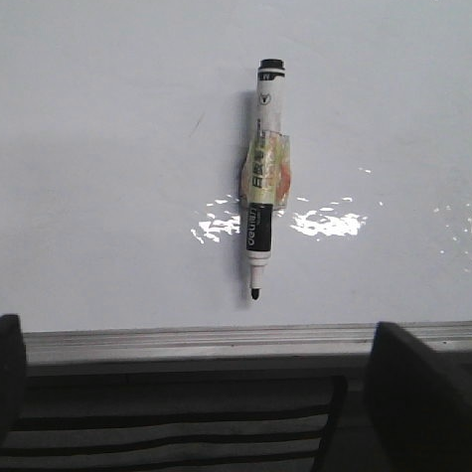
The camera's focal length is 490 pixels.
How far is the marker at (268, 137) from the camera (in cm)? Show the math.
Actual span ≈ 12.1 cm
Opposite edges: (261, 277), (272, 59)
Span in the image = √((272 - 261)² + (277 - 59)²) = 218 px
Distance from the camera = focal length × actual span / span in the image = 490 × 12.1 / 218 = 27.2 cm
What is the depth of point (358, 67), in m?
0.302
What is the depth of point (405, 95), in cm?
30.5
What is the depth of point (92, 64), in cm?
29.0
